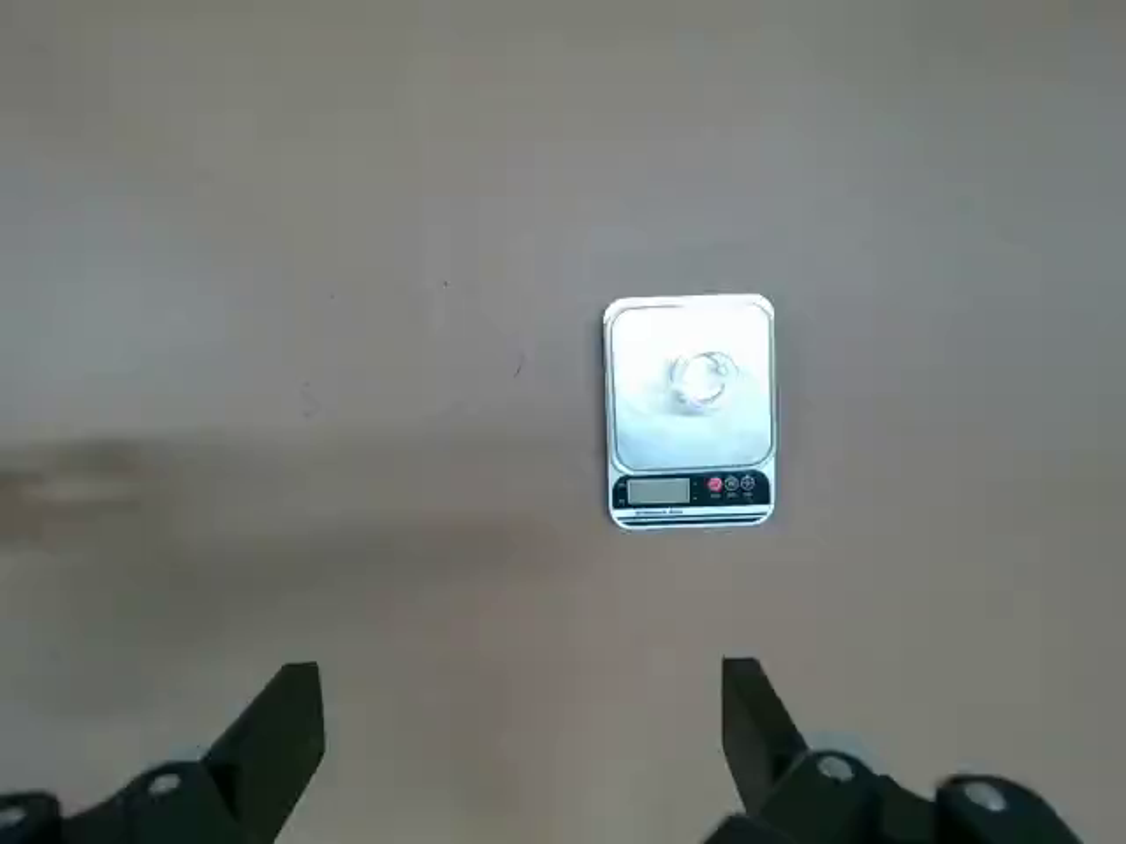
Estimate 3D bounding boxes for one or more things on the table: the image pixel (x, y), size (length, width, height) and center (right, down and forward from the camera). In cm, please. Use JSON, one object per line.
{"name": "silver digital scale", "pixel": [690, 407], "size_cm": [20.1, 14.3, 3.2], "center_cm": [10.9, -0.6, 59.6]}

